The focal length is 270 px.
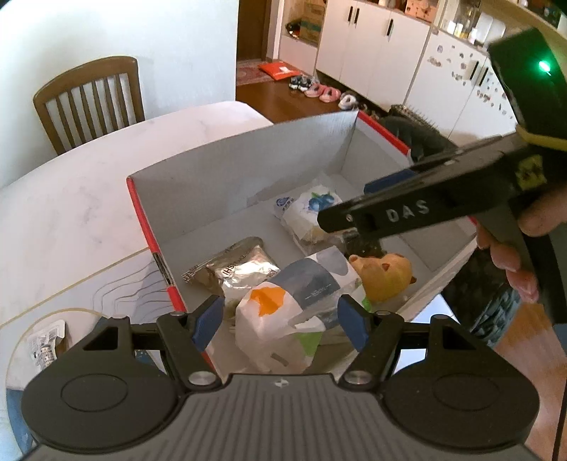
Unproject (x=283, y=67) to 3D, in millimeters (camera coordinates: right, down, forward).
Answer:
(25, -1739, 2337)

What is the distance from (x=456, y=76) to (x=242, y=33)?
2.14 meters

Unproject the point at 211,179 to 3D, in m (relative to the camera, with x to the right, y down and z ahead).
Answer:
(-0.069, -0.057, 0.255)

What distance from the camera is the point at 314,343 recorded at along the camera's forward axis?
175 millimetres

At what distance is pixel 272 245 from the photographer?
29.4cm

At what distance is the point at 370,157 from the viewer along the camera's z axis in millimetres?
315

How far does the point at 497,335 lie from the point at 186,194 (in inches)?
21.81

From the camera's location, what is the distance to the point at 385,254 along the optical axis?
27.8 cm

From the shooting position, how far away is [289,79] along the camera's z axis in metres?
2.28

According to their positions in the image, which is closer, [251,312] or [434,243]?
[251,312]

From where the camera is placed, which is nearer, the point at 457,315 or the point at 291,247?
the point at 291,247

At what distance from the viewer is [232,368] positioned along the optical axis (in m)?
0.21

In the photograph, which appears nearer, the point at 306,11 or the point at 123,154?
the point at 123,154

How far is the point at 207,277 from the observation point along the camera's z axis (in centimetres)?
23.8

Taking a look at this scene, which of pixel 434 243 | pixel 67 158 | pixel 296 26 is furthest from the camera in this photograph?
pixel 296 26

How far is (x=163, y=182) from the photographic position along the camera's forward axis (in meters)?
0.22

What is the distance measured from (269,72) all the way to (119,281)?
2627mm

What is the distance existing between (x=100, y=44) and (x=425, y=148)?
3.583ft

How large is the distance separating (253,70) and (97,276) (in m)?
2.77

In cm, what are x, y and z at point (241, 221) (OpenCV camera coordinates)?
(-4.6, -1.7, 30.8)

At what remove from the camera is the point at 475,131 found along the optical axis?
3.979ft

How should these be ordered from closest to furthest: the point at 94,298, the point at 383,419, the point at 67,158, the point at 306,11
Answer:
the point at 383,419
the point at 94,298
the point at 67,158
the point at 306,11

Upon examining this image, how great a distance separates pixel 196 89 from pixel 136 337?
3.983ft
